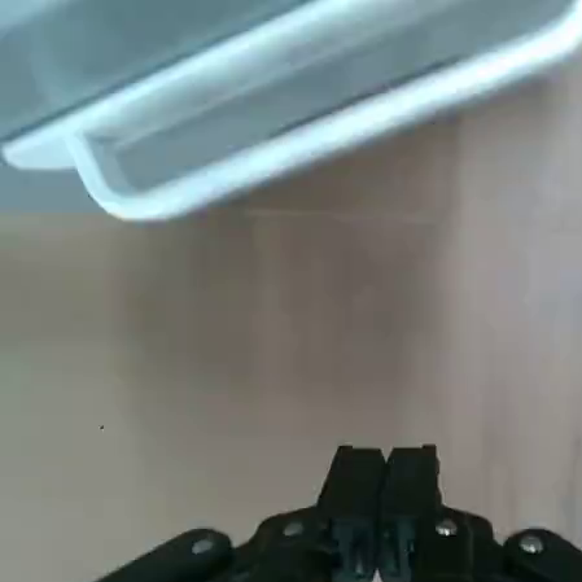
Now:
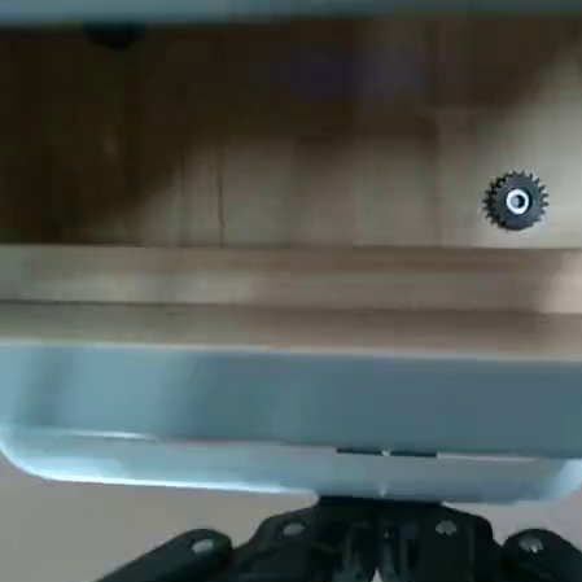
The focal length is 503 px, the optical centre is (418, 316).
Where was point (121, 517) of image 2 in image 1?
[219, 425]
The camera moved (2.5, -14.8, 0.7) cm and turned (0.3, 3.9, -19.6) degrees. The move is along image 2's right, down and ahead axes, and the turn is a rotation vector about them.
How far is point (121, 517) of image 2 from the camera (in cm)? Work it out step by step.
Same point in image 1: (219, 425)
Lens distortion: small
Without the rotation = (219, 425) rotated by (-0.3, -3.9, 19.6) degrees = (152, 350)
Disparity in y = 350 - 517 = -167 px
Pixels from centre = 350 - 316 = 34 px
Depth = (focal length · move down - pixels from centre · move ahead) / disparity = (503 · (-14.8) - 34 · 0.7) / (-167) = (-7444.4 - 23.8) / (-167) = -7468.2 / (-167) = 44.7 cm
